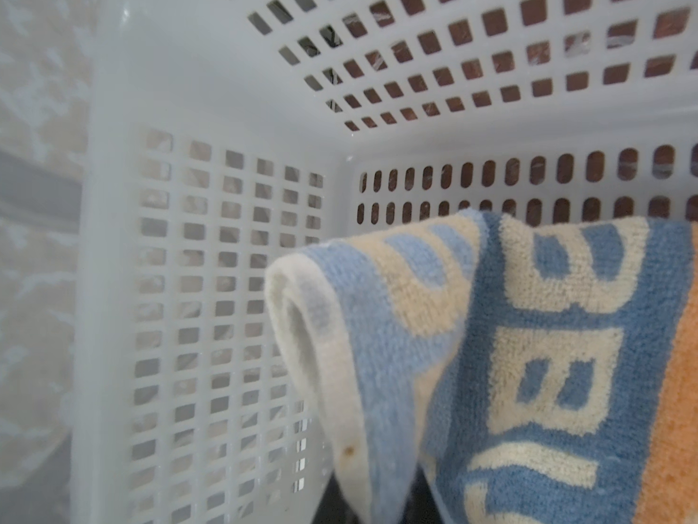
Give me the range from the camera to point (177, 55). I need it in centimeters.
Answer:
12.4 centimeters
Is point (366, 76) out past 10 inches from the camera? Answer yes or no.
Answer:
no
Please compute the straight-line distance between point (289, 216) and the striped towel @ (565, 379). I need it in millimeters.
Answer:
137 millimeters
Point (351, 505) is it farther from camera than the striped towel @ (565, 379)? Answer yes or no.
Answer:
no
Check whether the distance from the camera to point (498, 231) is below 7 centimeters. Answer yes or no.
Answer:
no
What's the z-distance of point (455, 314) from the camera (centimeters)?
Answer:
8.1 centimeters
